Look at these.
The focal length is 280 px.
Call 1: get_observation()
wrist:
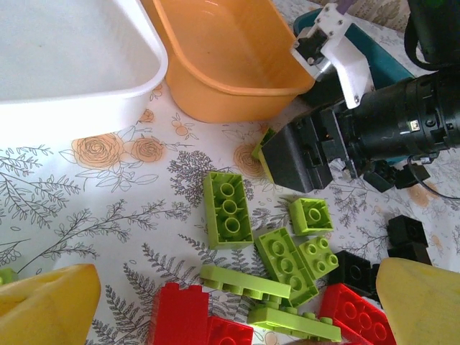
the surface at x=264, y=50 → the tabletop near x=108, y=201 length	28 cm
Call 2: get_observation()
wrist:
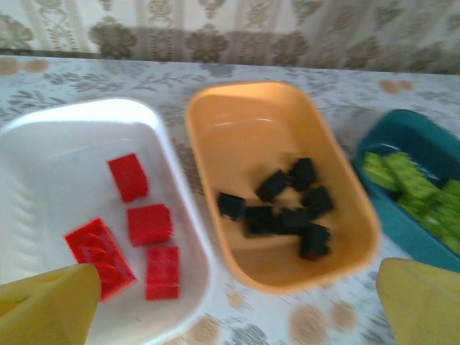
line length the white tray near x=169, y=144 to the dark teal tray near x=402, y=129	33 cm
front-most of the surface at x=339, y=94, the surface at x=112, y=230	the surface at x=112, y=230
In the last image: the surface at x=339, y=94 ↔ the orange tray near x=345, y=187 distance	23 cm
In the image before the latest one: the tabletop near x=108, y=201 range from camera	22 cm
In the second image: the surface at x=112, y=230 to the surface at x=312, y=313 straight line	23 cm
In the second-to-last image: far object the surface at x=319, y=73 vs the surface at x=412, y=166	the surface at x=412, y=166
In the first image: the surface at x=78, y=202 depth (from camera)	21 cm
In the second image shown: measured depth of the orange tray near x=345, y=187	31 cm
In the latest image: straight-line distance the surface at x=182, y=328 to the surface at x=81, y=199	19 cm
